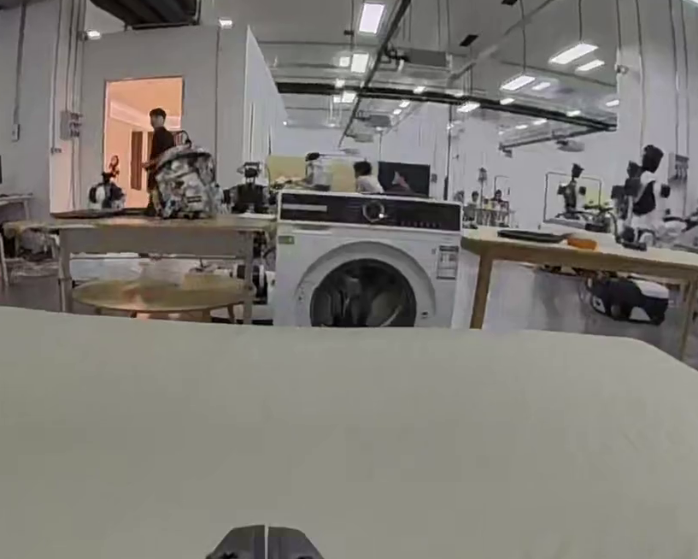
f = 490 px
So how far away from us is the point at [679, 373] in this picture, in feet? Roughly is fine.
I'd say 3 ft.

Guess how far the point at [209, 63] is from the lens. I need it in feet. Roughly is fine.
20 ft or so.

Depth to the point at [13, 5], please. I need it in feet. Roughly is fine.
Somewhere near 15 ft.

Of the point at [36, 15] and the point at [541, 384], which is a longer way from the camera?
My answer is the point at [36, 15].

